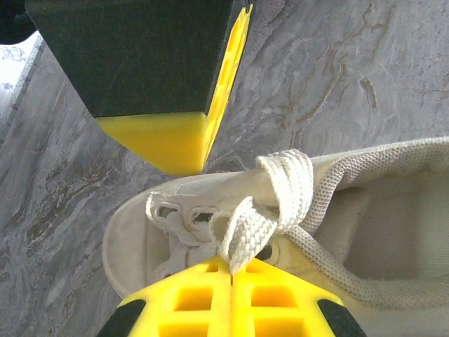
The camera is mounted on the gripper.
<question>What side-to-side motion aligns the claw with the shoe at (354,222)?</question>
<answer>right by 47 mm</answer>
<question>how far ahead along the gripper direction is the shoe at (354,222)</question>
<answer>about 17 mm</answer>
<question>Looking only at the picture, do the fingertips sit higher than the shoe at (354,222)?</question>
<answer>no</answer>
